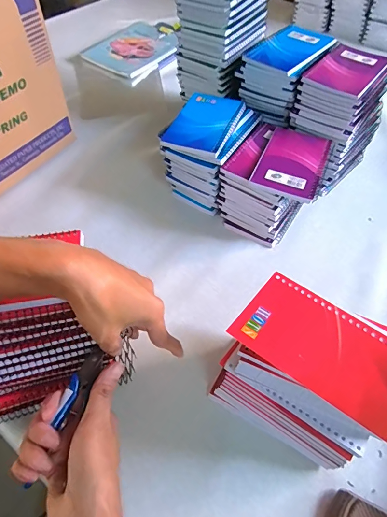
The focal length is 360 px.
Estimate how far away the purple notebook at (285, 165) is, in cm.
48.5
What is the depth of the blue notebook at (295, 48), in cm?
54.4
